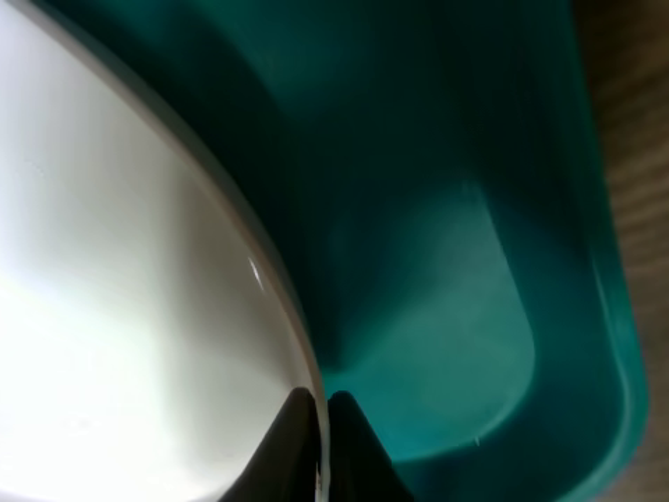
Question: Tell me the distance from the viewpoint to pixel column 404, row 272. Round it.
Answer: ~9 centimeters

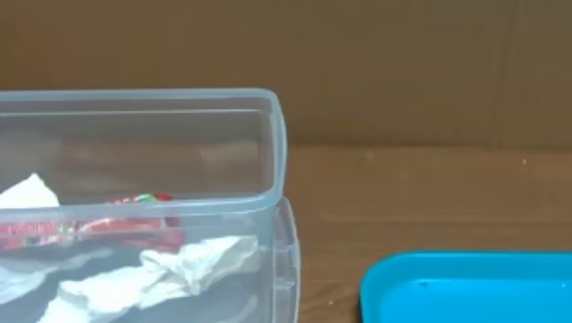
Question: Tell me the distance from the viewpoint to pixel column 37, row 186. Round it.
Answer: ~46 centimeters

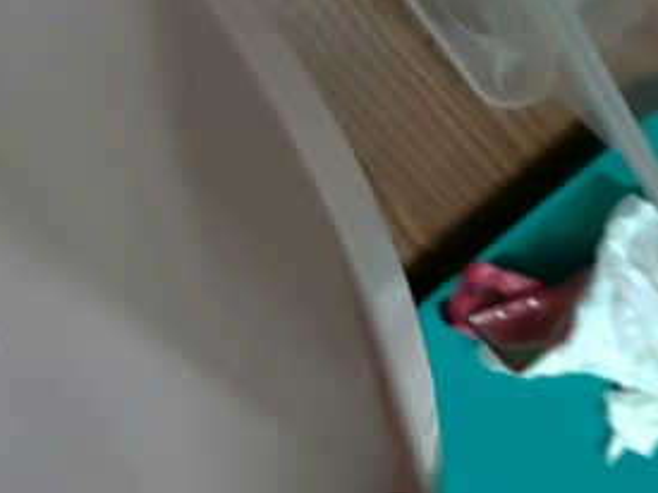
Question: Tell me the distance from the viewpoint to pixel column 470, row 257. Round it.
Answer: ~32 centimeters

